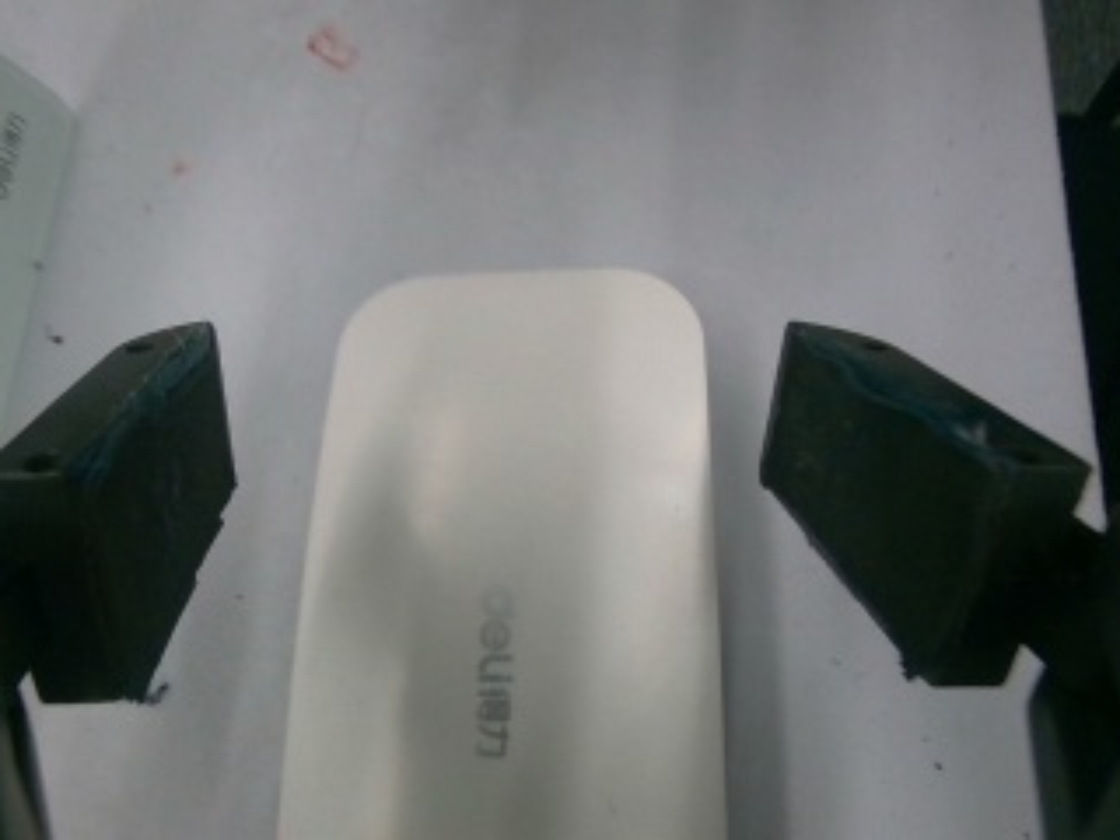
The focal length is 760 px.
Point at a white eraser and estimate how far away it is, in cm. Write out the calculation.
Position in the image: (505, 561)
Edges: (306, 554), (712, 554)
Size in pixels = 712 - 306 = 406 px
True size: about 6.0 cm
Distance from the camera = focal length * true size / size in pixels = 760 * 6.0 / 406 = 11.2 cm
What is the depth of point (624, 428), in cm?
11.4
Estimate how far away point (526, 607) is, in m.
0.104
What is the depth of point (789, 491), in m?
0.091
